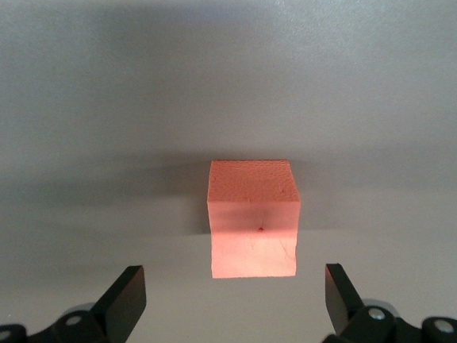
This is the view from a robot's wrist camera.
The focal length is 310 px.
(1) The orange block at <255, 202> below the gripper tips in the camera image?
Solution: No.
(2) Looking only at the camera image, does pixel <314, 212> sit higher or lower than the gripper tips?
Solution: In the camera image, pixel <314, 212> appears higher than the gripper tips.
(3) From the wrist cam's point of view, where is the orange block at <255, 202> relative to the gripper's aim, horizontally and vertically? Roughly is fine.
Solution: That's 1 cm to the right and 3 cm up.
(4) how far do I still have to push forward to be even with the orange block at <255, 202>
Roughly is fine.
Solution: Roughly 3 cm ahead of the tips.
